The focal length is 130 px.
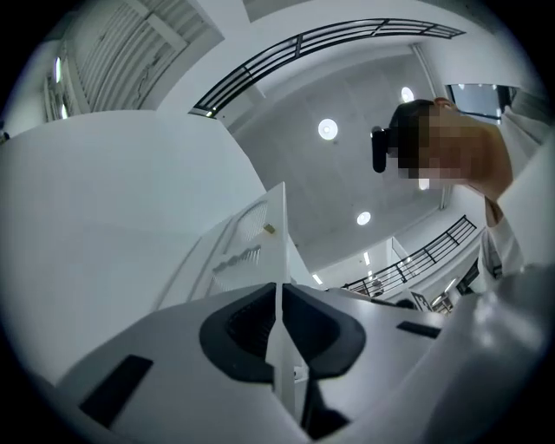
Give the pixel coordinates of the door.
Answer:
(260, 234)

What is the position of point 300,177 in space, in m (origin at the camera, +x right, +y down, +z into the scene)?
(0.780, -1.592, 4.638)

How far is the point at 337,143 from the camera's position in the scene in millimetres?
3833

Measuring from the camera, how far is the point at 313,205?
5.19 metres

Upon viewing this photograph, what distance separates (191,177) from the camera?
2.638ft

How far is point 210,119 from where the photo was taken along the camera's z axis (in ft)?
4.74

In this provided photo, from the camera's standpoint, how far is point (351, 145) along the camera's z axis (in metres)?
3.80

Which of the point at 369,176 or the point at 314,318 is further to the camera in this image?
the point at 369,176

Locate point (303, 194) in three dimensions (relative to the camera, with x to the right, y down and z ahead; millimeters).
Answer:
(965, -1018, 5002)

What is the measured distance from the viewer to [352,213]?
16.930 ft

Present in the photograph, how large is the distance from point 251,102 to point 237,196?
4015 millimetres

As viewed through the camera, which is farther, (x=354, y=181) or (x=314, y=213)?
(x=314, y=213)

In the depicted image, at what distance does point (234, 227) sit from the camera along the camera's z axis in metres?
0.50

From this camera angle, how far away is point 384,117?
10.024 ft

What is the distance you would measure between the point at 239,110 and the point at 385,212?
6.98 metres

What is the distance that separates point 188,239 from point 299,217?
511.7 cm

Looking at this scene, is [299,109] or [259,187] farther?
[299,109]

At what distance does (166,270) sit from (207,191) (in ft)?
2.11
